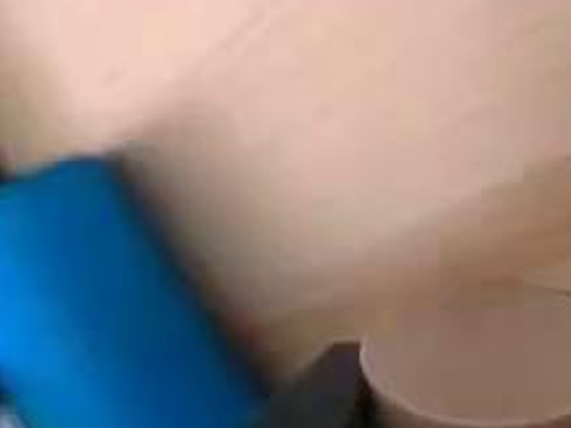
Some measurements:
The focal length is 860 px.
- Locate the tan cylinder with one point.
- column 490, row 408
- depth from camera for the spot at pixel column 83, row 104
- The spot at pixel column 83, row 104 sits about 135 mm away.
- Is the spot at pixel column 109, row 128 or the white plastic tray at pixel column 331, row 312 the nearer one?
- The camera can't see the white plastic tray from here.
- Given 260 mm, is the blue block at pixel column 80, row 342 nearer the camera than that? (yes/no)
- Yes.
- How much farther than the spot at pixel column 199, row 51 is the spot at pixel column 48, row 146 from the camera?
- Approximately 25 mm.
